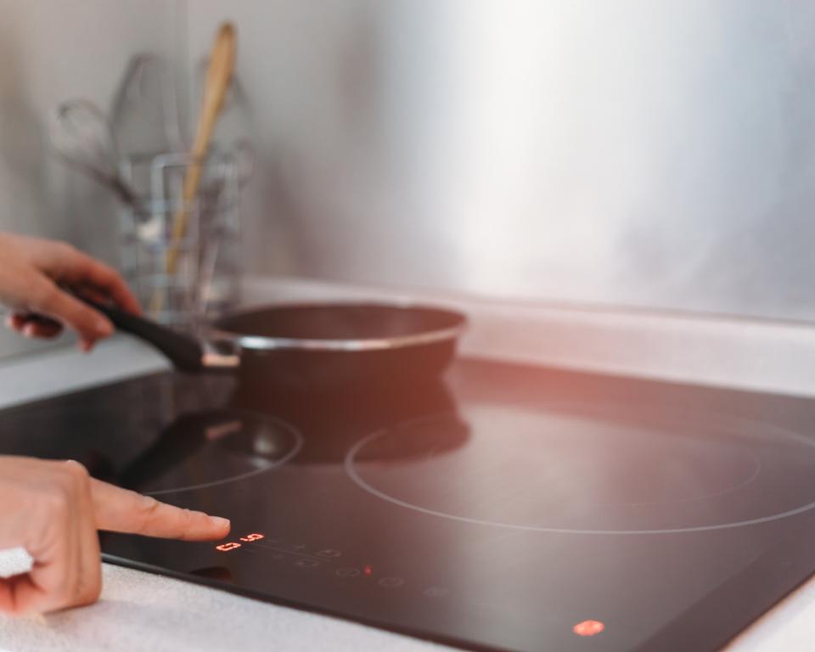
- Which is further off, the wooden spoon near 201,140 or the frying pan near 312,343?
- The wooden spoon sits farther back.
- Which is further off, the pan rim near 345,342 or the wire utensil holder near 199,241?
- The wire utensil holder sits farther back.
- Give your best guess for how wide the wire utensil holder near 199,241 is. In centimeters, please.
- About 12.3 cm across.
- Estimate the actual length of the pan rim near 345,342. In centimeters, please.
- It comes to about 21.9 cm.
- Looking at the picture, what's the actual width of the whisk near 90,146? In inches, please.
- roughly 2.1 in
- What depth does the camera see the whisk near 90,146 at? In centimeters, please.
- 168.7 cm, roughly.
